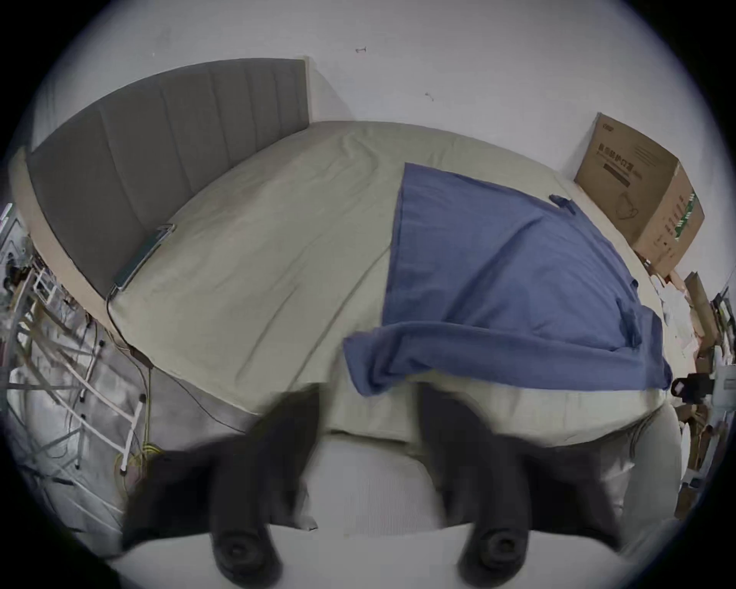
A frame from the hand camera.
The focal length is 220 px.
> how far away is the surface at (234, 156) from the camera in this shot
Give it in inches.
18.5
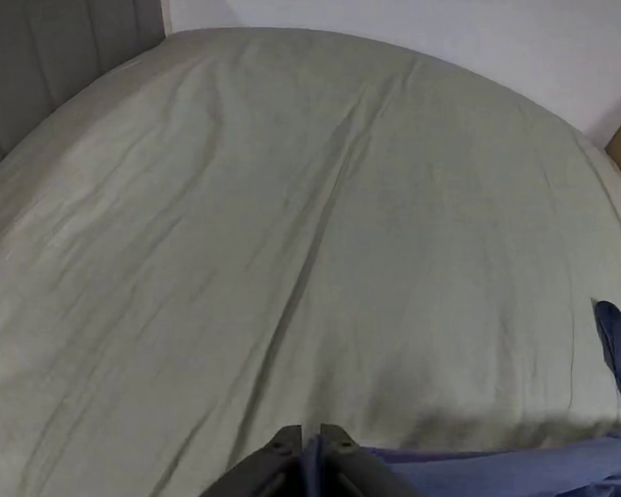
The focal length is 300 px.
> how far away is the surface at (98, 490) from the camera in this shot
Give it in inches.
4.0
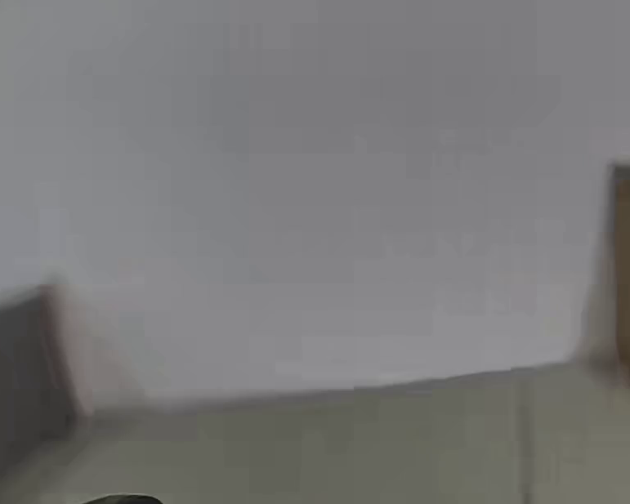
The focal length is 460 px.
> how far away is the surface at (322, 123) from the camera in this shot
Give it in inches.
21.2
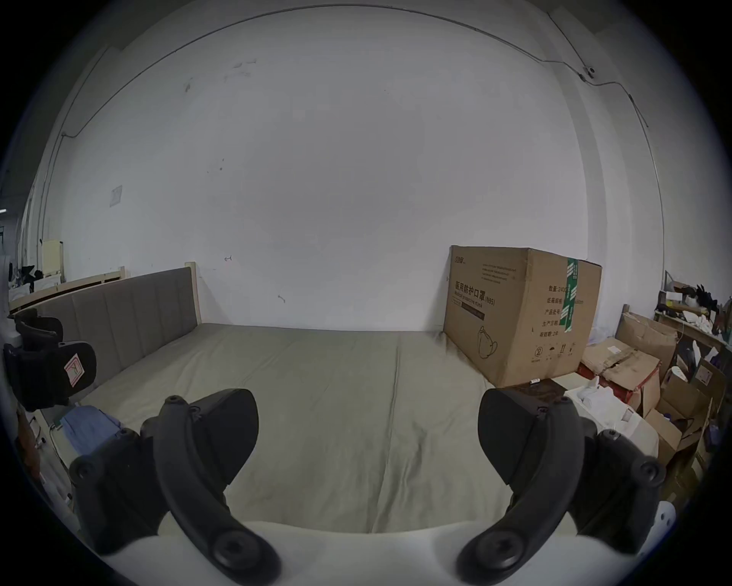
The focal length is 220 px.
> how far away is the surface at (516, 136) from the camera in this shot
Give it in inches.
36.0
